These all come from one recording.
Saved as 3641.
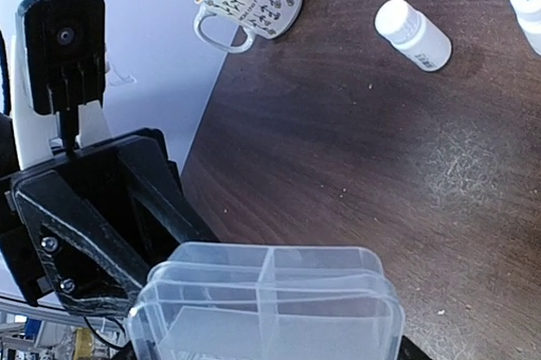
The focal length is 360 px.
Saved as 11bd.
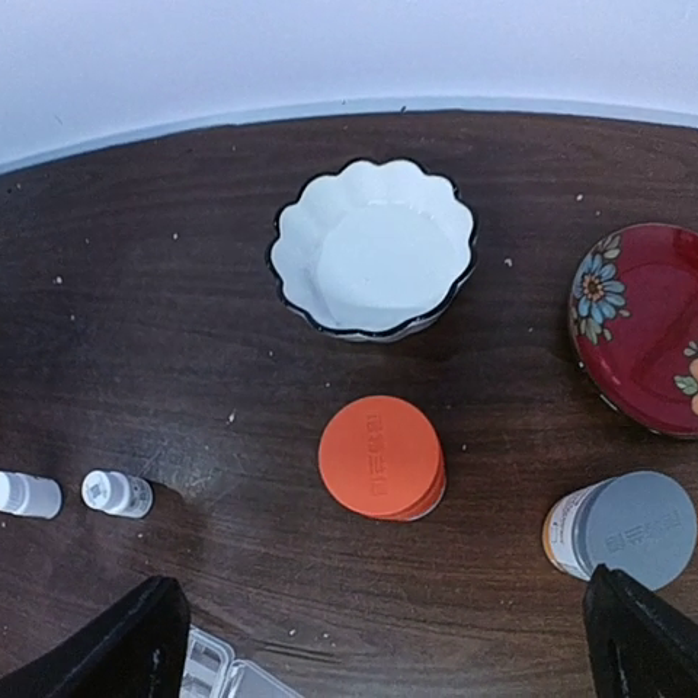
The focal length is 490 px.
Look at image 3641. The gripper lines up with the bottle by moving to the right.
